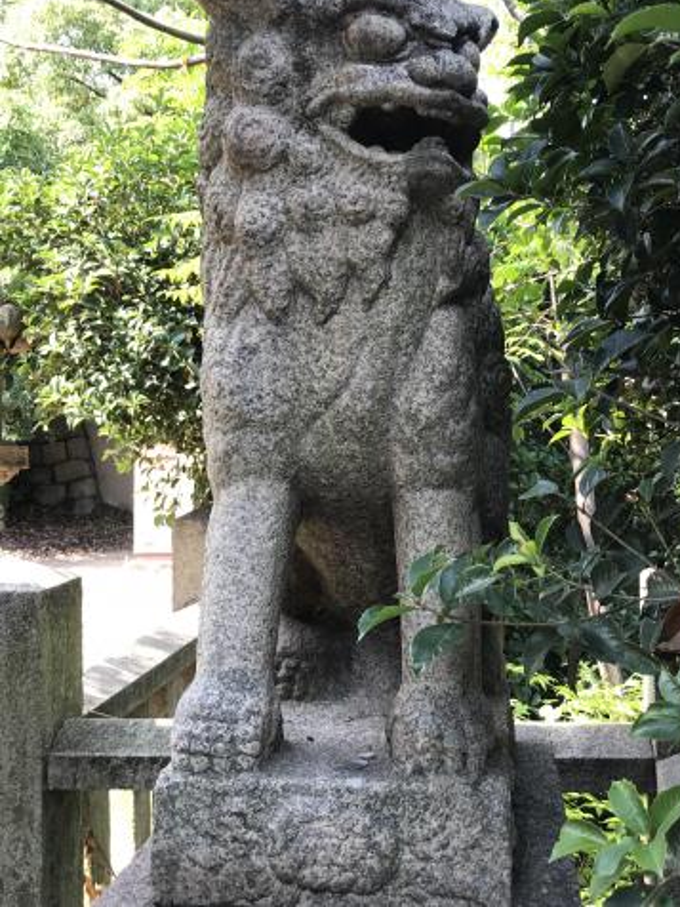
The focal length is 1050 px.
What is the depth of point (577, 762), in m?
2.504
